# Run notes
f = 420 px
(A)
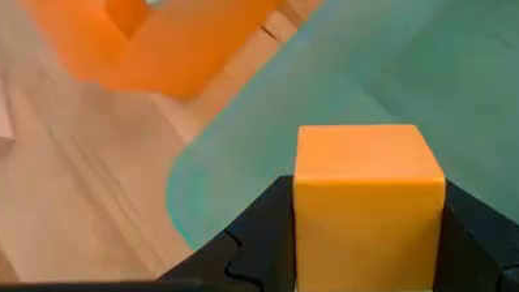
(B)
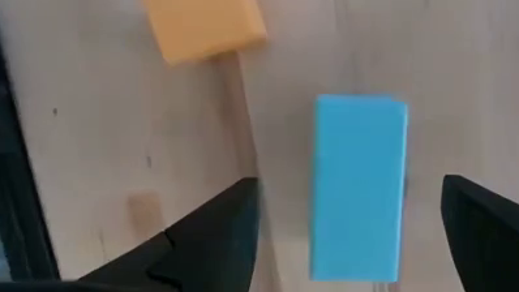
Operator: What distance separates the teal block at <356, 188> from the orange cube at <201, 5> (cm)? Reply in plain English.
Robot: As the crow flies, the teal block at <356, 188> to the orange cube at <201, 5> is 7.6 centimeters.
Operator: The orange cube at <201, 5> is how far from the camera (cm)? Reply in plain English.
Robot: Seen from the camera, the orange cube at <201, 5> lies at a depth of 13.2 centimeters.
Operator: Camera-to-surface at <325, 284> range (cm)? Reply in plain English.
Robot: The surface at <325, 284> has a depth from the camera of 17.5 centimeters.
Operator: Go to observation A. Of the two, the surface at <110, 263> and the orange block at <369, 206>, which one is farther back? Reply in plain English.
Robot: When the surface at <110, 263> and the orange block at <369, 206> are compared by camera distance, the farther is the surface at <110, 263>.
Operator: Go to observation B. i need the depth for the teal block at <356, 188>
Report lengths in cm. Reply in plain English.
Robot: The distance from the camera to the teal block at <356, 188> is 13.5 centimeters.
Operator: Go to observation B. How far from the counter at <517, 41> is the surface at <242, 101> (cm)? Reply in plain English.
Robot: From the surface at <242, 101> to the counter at <517, 41> it is 10.5 centimeters.
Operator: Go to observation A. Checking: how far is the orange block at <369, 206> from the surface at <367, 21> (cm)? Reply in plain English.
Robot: Measured point to point, the orange block at <369, 206> and the surface at <367, 21> are 14.0 centimeters apart.
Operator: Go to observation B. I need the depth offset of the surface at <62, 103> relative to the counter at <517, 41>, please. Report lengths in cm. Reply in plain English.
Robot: With the counter at <517, 41> set to zero depth, the surface at <62, 103> sits at 3.8 centimeters.
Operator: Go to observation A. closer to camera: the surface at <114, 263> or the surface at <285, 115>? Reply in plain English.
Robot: Between the surface at <114, 263> and the surface at <285, 115>, the one that comes first in depth is the surface at <285, 115>.
